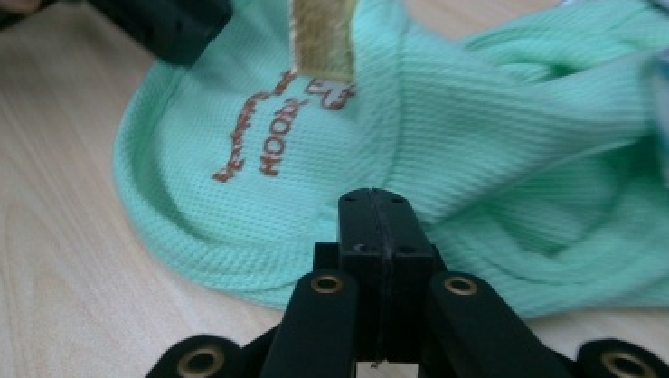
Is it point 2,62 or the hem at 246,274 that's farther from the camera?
point 2,62
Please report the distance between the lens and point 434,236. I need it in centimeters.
~11.3 cm
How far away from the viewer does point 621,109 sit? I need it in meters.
~0.115 m
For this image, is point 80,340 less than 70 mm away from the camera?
no
